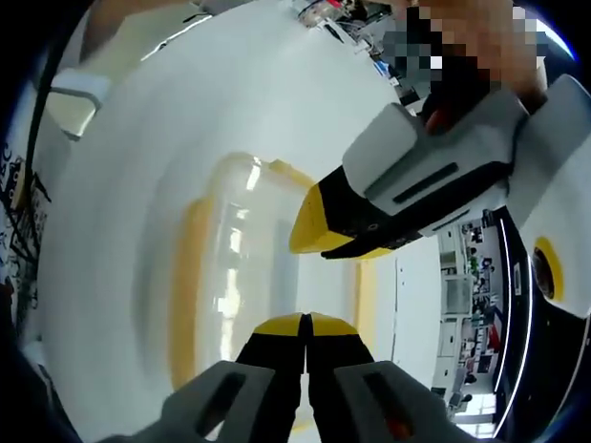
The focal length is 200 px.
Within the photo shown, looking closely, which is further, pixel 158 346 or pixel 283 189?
pixel 283 189

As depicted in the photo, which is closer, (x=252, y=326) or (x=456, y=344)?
(x=252, y=326)

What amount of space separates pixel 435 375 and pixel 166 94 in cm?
273.9

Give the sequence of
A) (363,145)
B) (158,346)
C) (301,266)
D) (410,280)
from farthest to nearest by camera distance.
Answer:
1. (410,280)
2. (301,266)
3. (158,346)
4. (363,145)

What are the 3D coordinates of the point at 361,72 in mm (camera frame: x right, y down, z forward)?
(301, -713, 725)

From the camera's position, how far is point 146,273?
125 mm

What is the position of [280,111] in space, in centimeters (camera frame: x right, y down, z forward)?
(-2.4, -16.8, 27.4)

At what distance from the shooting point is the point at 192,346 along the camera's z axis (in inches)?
5.17

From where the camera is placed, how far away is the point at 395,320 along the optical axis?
365 mm

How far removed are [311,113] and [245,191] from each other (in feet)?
0.719

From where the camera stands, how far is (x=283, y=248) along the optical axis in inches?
8.70

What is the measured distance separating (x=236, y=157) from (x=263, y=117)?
0.083m

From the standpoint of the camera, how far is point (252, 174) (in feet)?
0.711

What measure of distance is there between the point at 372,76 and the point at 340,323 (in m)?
1.255

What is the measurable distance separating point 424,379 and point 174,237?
3.040ft

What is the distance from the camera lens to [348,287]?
280mm

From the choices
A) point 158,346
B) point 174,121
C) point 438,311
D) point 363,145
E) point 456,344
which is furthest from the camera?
point 456,344

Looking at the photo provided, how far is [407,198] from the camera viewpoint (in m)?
0.068

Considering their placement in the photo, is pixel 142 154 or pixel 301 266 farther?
pixel 301 266

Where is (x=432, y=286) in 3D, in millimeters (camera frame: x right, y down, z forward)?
(528, 251, 622)

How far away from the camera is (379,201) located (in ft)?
0.228

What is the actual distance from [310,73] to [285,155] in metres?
0.291

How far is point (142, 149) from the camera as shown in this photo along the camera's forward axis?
139mm
